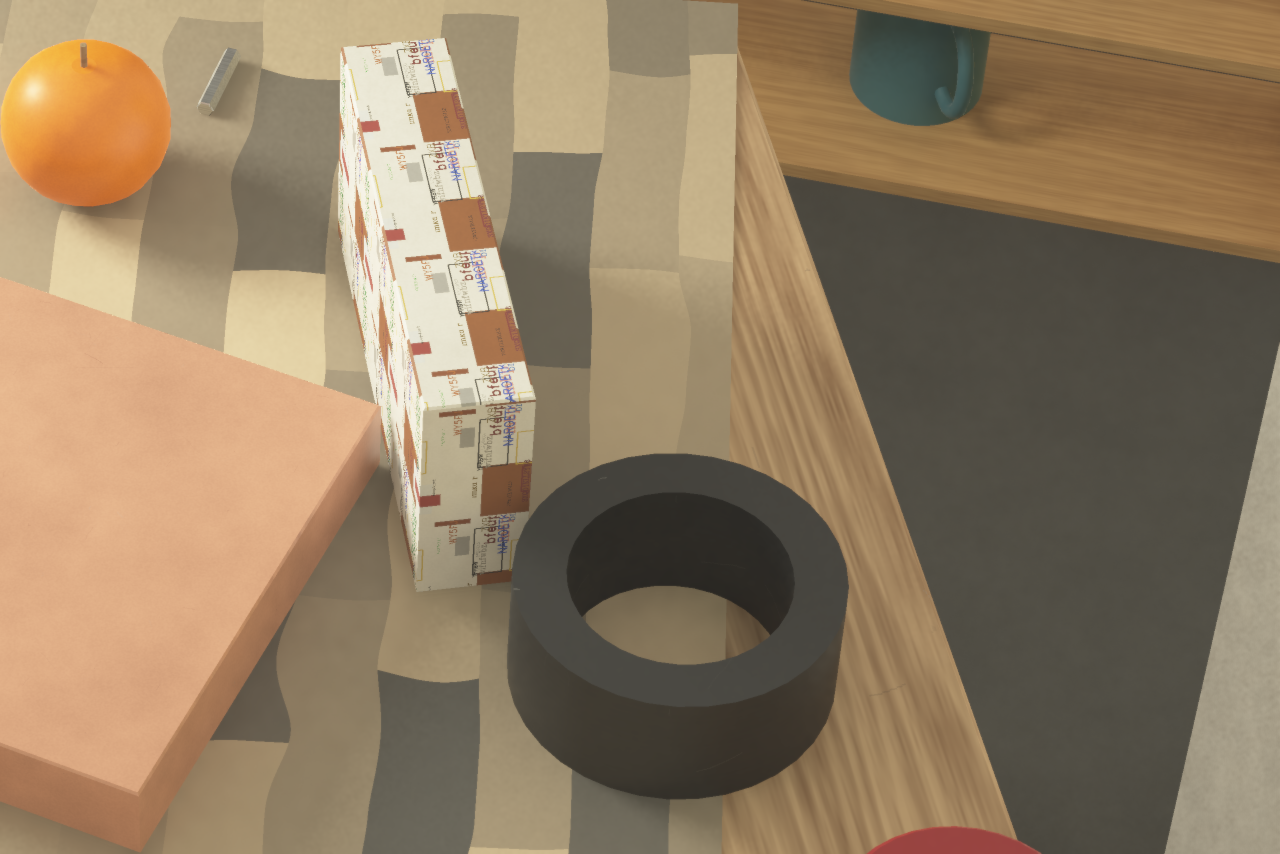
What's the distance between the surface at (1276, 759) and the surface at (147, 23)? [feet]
2.1 ft.
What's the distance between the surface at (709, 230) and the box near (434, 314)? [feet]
0.6 ft.
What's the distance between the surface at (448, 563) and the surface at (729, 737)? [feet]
0.4 ft.
